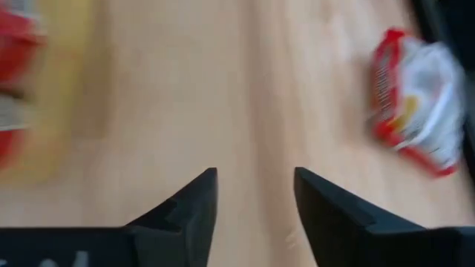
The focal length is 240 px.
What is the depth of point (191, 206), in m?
0.069
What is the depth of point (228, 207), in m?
0.184
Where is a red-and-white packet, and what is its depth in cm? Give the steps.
Pixel: (418, 73)
Opposite edges: (416, 161), (419, 39)
Size in pixels = √((419 − 416)² + (161 − 39)²) = 122 px
Physical size ≈ 13.0 cm
Depth = focal length × physical size ÷ size in pixels = 240 × 13.0 ÷ 122 = 25.6 cm
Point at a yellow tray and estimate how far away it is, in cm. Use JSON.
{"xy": [67, 15], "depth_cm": 18.1}
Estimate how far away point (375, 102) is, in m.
0.251
